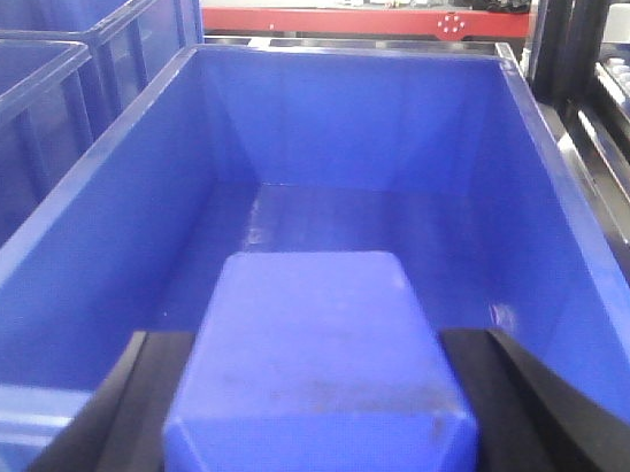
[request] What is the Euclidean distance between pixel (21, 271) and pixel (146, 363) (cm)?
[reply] 26.9 centimeters
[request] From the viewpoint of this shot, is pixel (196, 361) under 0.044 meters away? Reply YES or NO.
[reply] NO
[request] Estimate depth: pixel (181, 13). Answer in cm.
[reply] 95.2 centimeters
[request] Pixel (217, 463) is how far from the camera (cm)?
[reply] 6.8 centimeters
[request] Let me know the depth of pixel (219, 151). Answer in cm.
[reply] 68.8 centimeters
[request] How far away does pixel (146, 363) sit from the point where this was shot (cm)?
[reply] 10.9 centimeters
